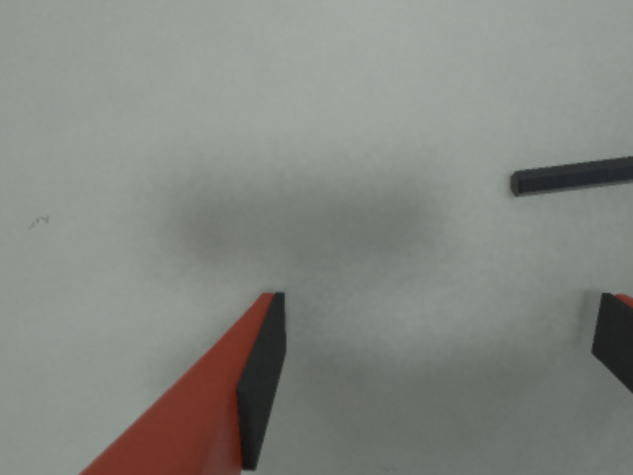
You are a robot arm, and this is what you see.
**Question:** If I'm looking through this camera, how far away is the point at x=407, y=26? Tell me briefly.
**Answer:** About 86 millimetres.

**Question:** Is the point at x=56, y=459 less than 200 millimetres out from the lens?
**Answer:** Yes.

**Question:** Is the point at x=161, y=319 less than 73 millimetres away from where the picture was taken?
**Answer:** No.

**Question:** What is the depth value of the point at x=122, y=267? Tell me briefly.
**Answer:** Looks like 111 millimetres.

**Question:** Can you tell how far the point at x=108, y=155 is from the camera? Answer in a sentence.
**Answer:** That's 101 millimetres.

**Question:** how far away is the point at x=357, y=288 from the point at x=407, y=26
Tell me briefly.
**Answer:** Best guess: 65 millimetres.

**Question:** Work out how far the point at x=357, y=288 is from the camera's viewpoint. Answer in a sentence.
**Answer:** It's roughly 108 millimetres from the lens.

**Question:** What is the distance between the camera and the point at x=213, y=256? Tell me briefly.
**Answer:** Maybe 108 millimetres.

